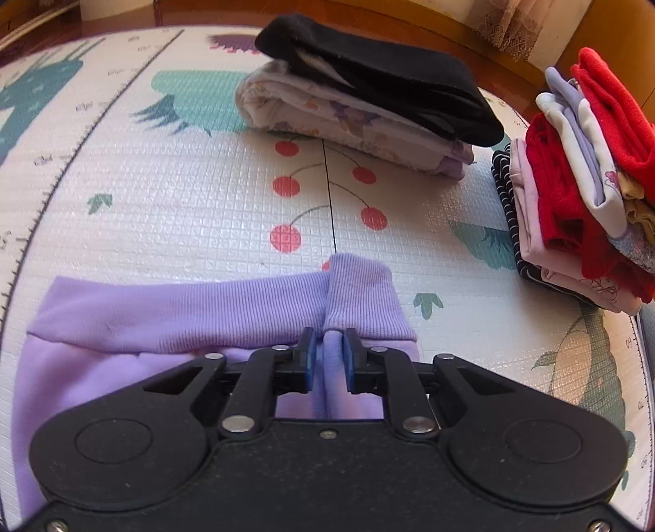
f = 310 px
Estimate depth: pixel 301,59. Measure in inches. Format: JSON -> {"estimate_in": 8.0}
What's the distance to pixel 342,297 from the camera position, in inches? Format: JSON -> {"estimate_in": 6.6}
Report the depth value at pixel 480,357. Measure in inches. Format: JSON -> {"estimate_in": 8.2}
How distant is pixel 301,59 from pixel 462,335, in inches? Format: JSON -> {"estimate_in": 9.9}
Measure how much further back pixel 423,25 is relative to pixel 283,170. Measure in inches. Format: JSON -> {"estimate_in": 25.4}
